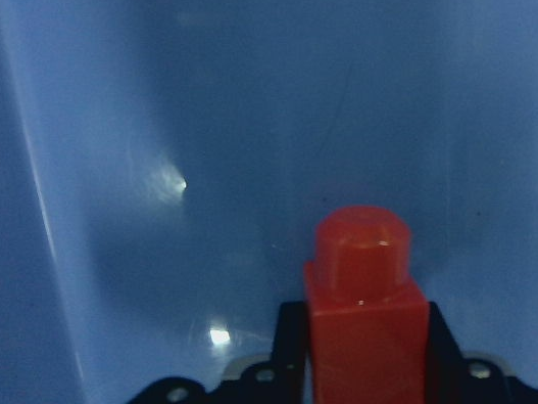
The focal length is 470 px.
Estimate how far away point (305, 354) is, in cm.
12.9
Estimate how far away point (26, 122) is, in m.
0.125
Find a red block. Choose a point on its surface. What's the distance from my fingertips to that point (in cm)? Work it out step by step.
Where the fingertips would meet: pixel (359, 330), depth ≈ 16.0 cm
Red block: pixel (368, 309), depth ≈ 12.6 cm
Forward = object depth − fingertip depth = 12.6 − 16.0 = -3.4 cm
Right of the fingertips ≈ 0.0 cm
Down from the fingertips ≈ -1.8 cm
Distance = √(forward² + right² + down²) = √((-3.4)² + 0.0² + (-1.8)²) = 3.8 cm
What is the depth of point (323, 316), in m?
0.126
